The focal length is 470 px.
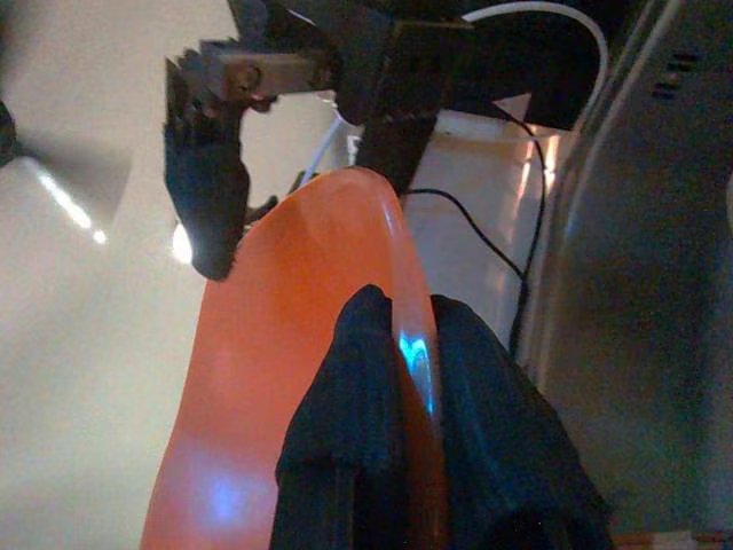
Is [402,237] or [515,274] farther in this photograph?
[515,274]

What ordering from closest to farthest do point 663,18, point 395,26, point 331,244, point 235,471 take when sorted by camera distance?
point 395,26 → point 331,244 → point 235,471 → point 663,18

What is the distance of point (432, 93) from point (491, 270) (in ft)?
1.700

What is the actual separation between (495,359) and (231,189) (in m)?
0.107

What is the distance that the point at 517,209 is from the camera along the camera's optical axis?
2.227 ft

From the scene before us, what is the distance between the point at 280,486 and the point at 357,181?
8.2 centimetres

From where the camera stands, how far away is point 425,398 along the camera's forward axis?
6.8 cm

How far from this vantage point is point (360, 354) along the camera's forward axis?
69 mm

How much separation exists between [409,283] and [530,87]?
21.02 inches

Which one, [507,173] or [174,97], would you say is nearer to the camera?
[174,97]

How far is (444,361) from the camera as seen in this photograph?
7.0 cm

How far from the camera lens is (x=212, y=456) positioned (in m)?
0.216

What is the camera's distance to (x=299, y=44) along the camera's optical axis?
136 millimetres

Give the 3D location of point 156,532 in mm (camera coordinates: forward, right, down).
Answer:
(209, -98, 117)

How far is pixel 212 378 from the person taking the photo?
0.742 feet

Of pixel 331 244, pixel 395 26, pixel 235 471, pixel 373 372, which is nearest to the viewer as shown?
pixel 373 372

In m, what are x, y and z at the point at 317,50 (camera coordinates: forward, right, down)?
(0.136, -0.016, -0.067)

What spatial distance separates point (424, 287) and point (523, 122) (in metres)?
0.571

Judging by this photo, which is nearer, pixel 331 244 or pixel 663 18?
pixel 331 244

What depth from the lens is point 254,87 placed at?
131 mm

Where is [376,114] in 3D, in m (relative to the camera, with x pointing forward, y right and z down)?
(0.140, 0.002, -0.049)

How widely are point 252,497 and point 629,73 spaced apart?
17.35 inches

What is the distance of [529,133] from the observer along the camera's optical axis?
62.4 centimetres
